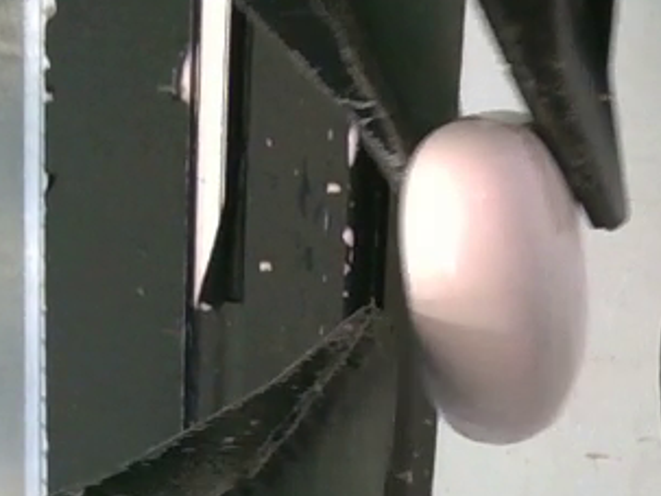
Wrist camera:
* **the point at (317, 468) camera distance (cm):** 9.7
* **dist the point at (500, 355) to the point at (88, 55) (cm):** 25.4
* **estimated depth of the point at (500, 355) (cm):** 14.3
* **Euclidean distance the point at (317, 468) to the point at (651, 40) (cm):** 22.7
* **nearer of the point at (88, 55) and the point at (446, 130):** point at (446, 130)
